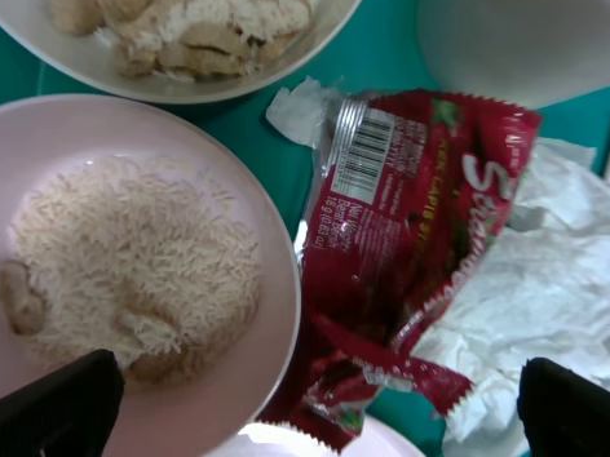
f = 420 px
<question>If this photo were flipped vertically, which side of the rice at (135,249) would the red shiny wrapper appear on, left or right?</question>
<answer>right</answer>
<question>Suppose the rice leans over sideways onto the red shiny wrapper. Which side of the rice should be propped, left or right, camera's view?</question>
<answer>right</answer>
